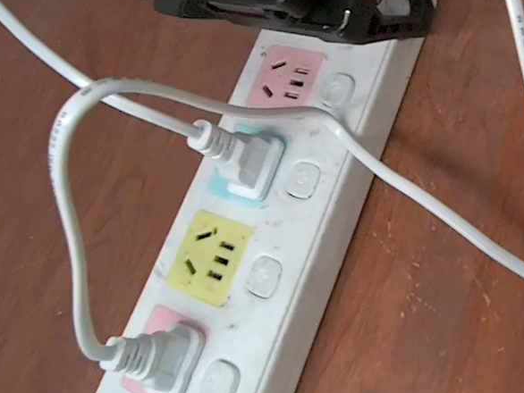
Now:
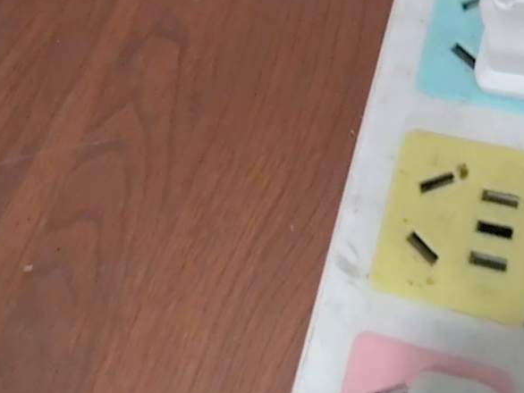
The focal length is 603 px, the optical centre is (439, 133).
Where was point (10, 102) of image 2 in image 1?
[56, 223]
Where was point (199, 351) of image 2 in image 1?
hidden
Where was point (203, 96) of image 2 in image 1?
[151, 209]
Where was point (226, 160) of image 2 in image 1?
[159, 242]
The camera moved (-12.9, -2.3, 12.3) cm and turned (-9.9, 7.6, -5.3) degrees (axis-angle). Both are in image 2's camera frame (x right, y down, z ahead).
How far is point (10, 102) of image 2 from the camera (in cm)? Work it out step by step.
Same point in image 1: (56, 223)
Lens distortion: small, but non-square pixels can throw off triangulation
Estimated depth ≈ 19.8 cm
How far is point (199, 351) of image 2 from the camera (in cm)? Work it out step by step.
Same point in image 1: hidden, so can't triangulate
Estimated depth ≈ 16.1 cm
